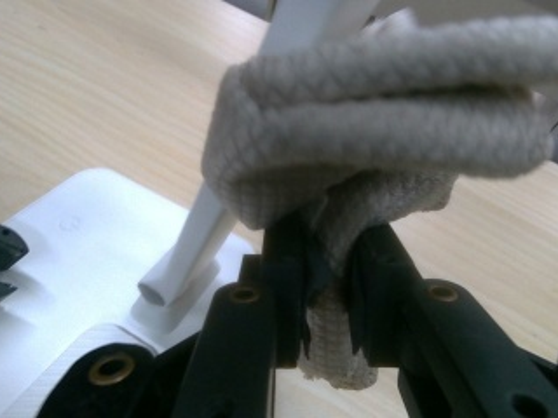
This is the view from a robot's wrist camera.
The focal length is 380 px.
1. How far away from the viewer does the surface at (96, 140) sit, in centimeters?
26.5 centimeters
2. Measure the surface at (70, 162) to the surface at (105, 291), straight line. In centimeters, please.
11.0 centimeters
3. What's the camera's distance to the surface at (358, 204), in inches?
3.3 inches
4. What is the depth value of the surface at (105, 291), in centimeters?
17.9 centimeters
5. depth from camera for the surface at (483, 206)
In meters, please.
0.310 meters
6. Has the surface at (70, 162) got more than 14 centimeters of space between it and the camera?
yep
